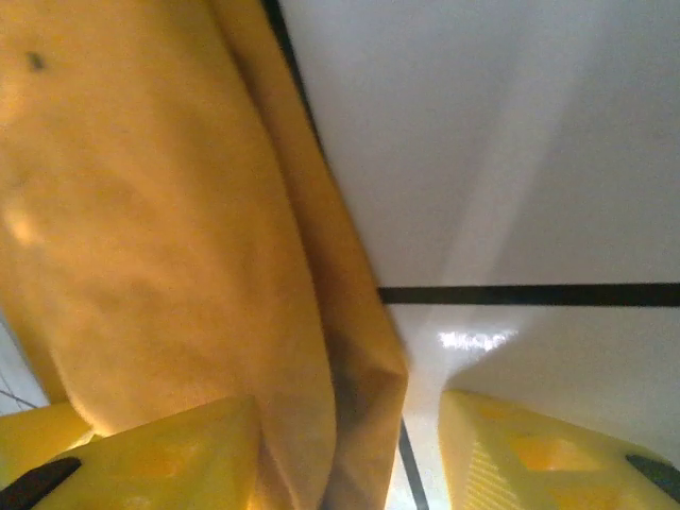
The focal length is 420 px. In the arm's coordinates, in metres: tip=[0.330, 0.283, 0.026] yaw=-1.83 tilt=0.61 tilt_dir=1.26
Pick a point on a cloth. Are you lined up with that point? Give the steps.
Cloth: pixel (185, 270)
Where the gripper would land if lowered straight down: (348, 414)
Gap right in the picture ≈ -0.037 m
Gap up in the picture ≈ 0.031 m
Picture right, in the arm's axes = (cos(yaw), sin(yaw)) = (cos(-1.83), sin(-1.83)) = (-0.256, -0.967)
Picture up, in the arm's axes = (-sin(yaw), cos(yaw)) = (0.967, -0.256)
Move = gap right × picture right + gap up × picture up = -0.037 × (-0.256, -0.967) + 0.031 × (0.967, -0.256) = (0.039, 0.028) m
New position = tip + move = (0.330, 0.283) + (0.039, 0.028) = (0.369, 0.311) m
Distance to move = √(0.039² + 0.028²) = 0.048 m
Lined up (within 0.02 m)? 0.048 ≥ 0.02, so no
